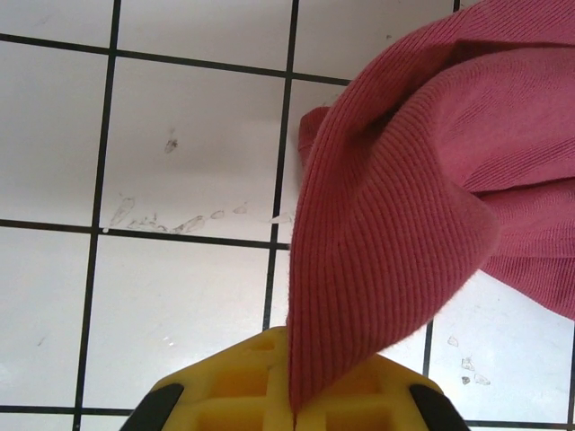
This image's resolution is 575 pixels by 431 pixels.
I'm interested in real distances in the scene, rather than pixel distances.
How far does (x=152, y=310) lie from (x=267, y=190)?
9.3cm

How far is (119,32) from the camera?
7.75 inches

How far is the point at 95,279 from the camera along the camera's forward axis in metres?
0.196

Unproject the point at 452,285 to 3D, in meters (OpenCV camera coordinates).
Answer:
(0.036, 0.014, 0.075)

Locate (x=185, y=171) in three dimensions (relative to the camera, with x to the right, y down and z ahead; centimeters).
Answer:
(-5.7, -2.6, 20.1)

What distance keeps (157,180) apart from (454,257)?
6.54 inches

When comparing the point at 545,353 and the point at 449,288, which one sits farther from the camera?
the point at 545,353

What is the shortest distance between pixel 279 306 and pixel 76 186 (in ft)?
0.433

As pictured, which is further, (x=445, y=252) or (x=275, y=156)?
(x=275, y=156)

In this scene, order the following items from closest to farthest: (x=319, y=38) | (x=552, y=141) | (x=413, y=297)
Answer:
(x=413, y=297) → (x=552, y=141) → (x=319, y=38)

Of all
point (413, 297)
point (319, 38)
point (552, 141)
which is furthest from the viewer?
point (319, 38)

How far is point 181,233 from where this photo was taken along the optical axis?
20.0cm

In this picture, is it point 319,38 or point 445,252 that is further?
point 319,38

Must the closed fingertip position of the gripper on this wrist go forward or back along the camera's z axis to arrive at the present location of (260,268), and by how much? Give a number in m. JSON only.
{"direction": "forward", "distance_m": 0.112}

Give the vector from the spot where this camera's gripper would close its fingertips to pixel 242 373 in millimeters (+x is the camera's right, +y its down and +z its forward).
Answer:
(-10, -3, -23)

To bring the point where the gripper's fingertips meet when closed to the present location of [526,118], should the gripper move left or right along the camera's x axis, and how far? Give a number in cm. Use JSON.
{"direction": "right", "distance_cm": 11.4}

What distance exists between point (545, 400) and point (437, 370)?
0.249ft

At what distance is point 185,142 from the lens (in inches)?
7.90

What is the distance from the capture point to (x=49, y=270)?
193 mm

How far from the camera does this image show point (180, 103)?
20.0cm

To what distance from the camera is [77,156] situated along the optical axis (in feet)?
0.638

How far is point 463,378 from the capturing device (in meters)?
0.218

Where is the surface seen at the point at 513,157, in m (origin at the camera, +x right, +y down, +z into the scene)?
(0.118, -0.031, 0.183)

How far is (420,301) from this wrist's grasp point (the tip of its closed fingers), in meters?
0.038

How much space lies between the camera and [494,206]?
7.54 inches

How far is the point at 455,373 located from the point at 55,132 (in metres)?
0.273

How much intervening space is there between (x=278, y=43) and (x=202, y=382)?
194 mm
